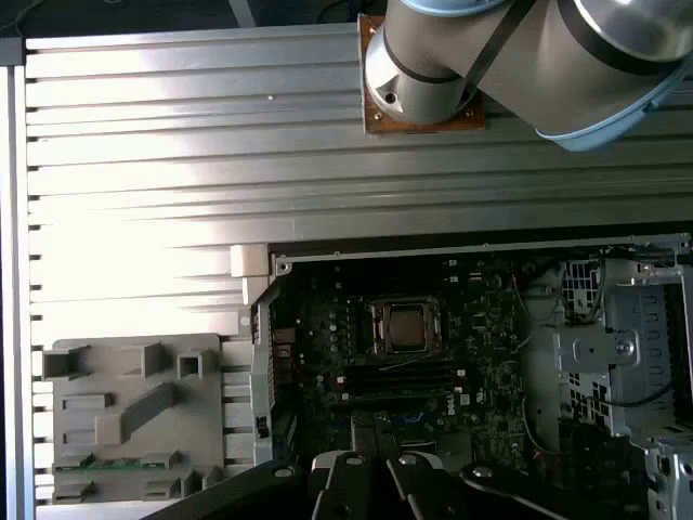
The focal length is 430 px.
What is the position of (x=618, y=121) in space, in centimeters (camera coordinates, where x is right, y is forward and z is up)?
(22.4, 34.8, 11.8)

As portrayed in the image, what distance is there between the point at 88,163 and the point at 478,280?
0.561 meters

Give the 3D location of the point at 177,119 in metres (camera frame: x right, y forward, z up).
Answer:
(-0.237, 0.594, 0.203)

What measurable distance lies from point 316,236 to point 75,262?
0.331 m

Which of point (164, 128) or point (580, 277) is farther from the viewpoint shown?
point (164, 128)

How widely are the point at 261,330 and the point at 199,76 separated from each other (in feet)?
1.273

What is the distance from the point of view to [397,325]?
1.816 ft

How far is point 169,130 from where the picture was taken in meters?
0.593

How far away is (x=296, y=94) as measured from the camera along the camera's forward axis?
59.2cm

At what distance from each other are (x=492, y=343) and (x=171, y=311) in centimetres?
43.8

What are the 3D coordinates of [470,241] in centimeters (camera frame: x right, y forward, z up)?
(13.0, 45.1, 2.5)

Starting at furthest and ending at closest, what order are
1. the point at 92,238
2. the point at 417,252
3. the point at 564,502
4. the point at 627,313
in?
the point at 92,238 → the point at 627,313 → the point at 417,252 → the point at 564,502

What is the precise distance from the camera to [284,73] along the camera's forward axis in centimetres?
59.0

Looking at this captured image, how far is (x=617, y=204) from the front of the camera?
55.2 centimetres

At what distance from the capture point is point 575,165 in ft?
1.893

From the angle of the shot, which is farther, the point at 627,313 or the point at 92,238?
the point at 92,238

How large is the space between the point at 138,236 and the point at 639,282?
0.628 meters

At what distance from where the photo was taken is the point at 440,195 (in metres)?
0.573

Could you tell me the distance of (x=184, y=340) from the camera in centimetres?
57.1

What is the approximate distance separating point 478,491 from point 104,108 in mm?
670

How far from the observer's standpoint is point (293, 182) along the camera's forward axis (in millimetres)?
599

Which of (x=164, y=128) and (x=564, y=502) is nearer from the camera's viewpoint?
(x=564, y=502)

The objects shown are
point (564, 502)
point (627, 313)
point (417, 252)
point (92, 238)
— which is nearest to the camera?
point (564, 502)
